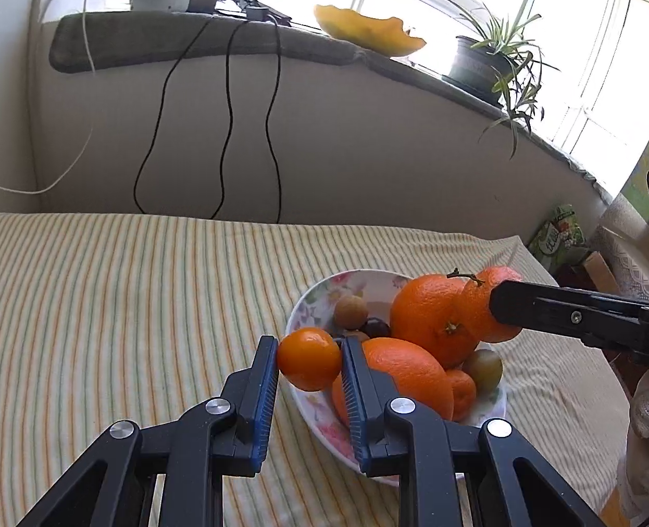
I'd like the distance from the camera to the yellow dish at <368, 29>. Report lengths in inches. 13.9 in
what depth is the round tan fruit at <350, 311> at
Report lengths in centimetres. 22.2 cm
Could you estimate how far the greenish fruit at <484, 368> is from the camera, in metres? 0.205 m
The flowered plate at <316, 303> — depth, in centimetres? 22.6 cm
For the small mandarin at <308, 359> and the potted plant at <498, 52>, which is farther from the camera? the potted plant
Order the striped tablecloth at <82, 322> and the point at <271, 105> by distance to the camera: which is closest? the striped tablecloth at <82, 322>
